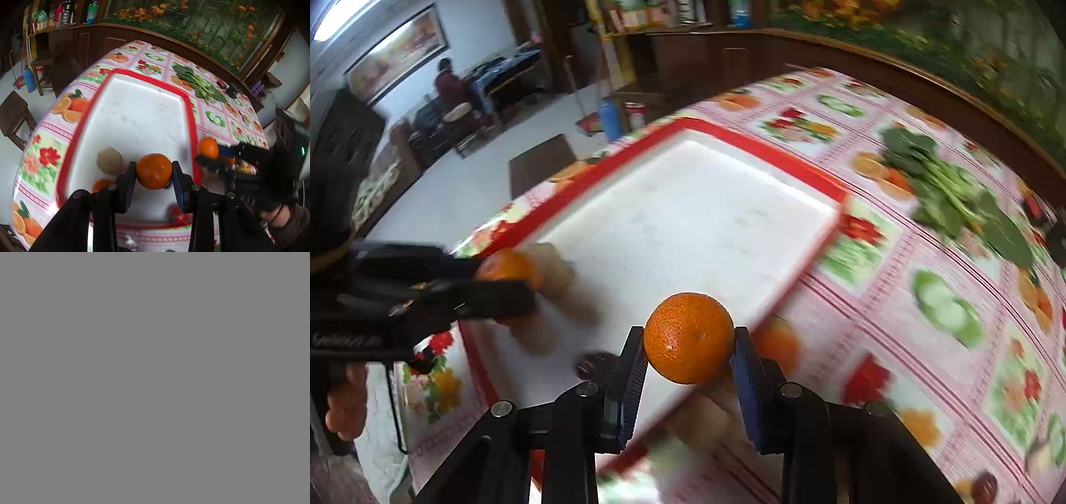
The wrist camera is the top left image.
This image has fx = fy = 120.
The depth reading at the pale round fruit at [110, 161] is 14.1 centimetres.
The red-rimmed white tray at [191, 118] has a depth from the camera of 25.4 centimetres.
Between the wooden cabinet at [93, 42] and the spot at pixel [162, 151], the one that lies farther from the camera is the wooden cabinet at [93, 42].
